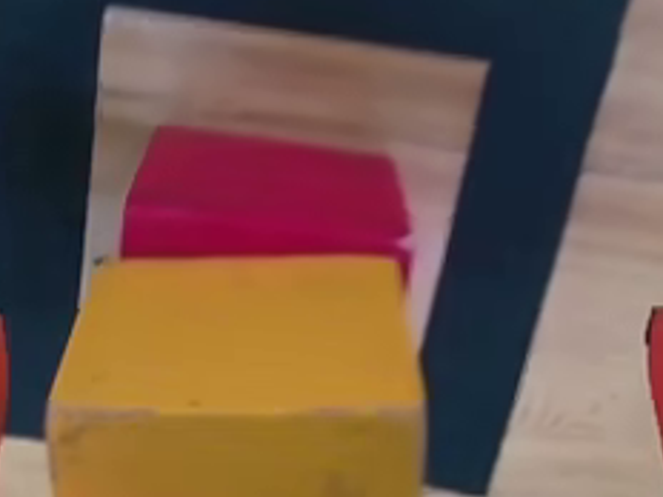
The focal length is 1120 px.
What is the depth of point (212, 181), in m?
0.168
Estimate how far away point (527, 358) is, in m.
0.204
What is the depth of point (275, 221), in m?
0.158
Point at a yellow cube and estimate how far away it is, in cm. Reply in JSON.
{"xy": [238, 398], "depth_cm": 12.1}
